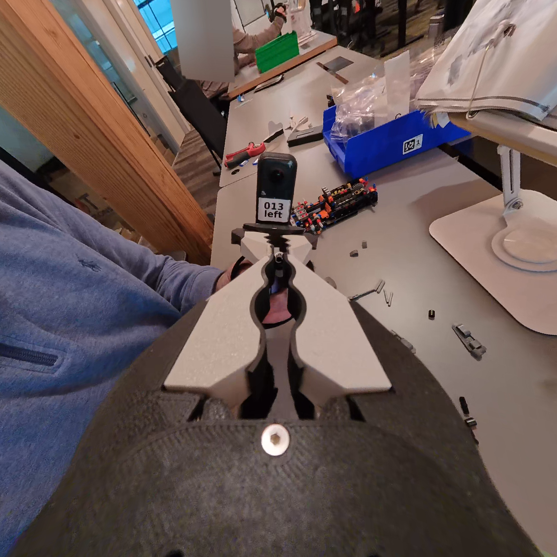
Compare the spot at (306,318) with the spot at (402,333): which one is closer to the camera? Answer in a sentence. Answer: Between the spot at (306,318) and the spot at (402,333), the one that comes first in depth is the spot at (306,318).
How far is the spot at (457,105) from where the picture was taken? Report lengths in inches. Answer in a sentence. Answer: The spot at (457,105) sits 11 inches from the camera.
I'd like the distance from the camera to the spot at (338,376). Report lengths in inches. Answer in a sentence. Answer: The spot at (338,376) lies at roughly 3 inches from the camera.
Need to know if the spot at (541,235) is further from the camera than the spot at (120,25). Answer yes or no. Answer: no
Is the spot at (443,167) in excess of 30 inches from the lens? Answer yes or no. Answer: no
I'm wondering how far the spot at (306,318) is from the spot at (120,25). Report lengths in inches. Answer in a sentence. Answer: The real-world distance between the spot at (120,25) and the spot at (306,318) is approximately 227 inches.
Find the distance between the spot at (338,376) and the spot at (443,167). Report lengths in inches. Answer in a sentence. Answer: The real-world distance between the spot at (338,376) and the spot at (443,167) is approximately 23 inches.
